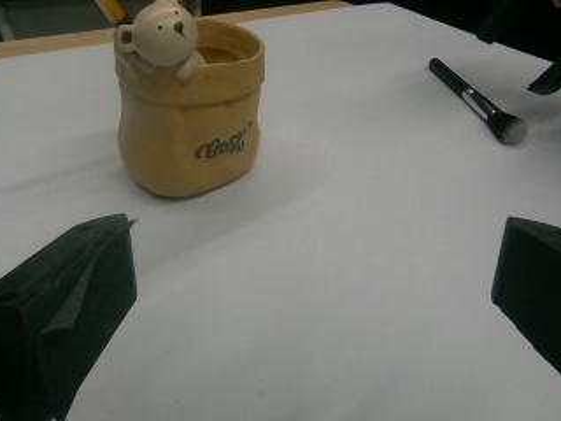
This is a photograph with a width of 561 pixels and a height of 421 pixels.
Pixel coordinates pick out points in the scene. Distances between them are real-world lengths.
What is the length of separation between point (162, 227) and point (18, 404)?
0.149m

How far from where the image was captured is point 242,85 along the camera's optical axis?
194 mm

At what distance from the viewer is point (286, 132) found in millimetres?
289

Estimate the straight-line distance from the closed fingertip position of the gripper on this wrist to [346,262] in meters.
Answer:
0.094

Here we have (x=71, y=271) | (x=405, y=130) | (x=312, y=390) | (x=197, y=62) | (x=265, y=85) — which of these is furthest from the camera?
(x=265, y=85)

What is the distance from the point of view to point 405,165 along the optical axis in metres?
0.275

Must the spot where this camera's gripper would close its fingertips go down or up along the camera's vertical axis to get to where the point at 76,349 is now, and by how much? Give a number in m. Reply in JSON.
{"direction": "down", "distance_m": 0.018}

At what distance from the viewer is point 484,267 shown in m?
0.211

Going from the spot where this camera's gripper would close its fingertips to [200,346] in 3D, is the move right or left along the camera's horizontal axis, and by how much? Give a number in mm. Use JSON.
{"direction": "left", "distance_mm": 42}

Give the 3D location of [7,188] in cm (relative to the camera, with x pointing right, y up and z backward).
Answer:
(-15.4, 1.2, -21.0)

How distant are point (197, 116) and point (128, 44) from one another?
0.146ft

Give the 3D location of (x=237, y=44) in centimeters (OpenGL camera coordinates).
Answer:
(-2.5, 9.8, -22.3)

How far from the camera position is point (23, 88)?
11.48 inches

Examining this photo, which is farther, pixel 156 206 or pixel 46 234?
pixel 156 206

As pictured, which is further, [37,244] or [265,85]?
[265,85]

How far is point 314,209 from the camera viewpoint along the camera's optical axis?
228 mm

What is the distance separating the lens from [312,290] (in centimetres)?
18.5

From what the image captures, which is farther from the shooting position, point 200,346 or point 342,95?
point 342,95

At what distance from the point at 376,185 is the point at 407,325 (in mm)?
104

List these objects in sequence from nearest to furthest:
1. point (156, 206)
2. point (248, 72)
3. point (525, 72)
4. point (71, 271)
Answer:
point (71, 271) → point (248, 72) → point (156, 206) → point (525, 72)

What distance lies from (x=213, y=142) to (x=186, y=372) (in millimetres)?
113

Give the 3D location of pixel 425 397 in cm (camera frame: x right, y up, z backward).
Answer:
(5.8, -7.5, -15.3)

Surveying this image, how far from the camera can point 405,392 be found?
0.154 m

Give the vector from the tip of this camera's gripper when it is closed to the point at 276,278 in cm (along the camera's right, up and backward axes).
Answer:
(-1.1, -2.7, -7.5)

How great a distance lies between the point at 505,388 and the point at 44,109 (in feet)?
1.072

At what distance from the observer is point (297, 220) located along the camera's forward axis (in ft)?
0.720

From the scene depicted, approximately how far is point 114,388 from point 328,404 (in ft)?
0.267
